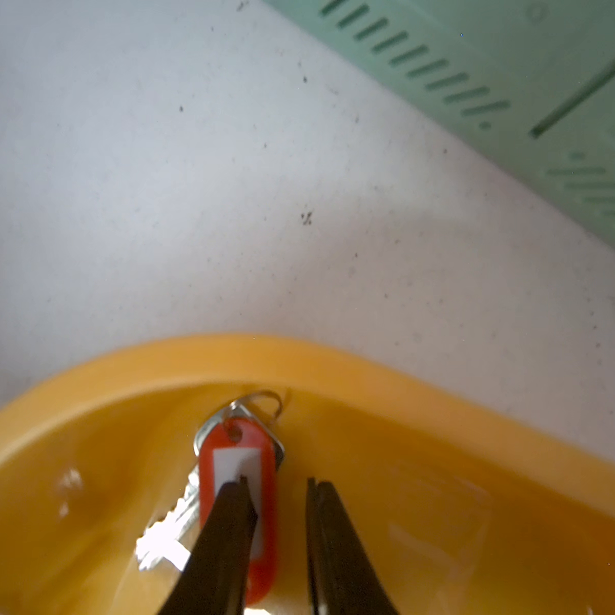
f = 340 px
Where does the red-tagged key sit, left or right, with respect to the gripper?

Left, no doubt.

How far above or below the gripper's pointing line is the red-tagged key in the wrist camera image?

14 mm up relative to the gripper axis.

